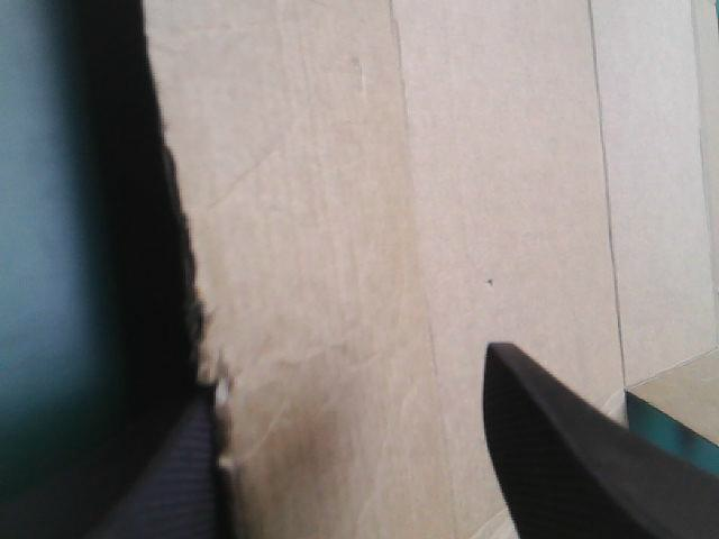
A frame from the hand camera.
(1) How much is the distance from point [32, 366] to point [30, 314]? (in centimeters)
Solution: 0.8 centimeters
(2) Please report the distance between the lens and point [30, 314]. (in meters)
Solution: 0.089 meters
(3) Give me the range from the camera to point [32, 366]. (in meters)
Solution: 0.089 meters
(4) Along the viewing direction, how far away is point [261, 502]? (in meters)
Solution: 0.111 meters
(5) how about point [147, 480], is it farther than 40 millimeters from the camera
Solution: Yes
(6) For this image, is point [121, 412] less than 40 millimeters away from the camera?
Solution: No
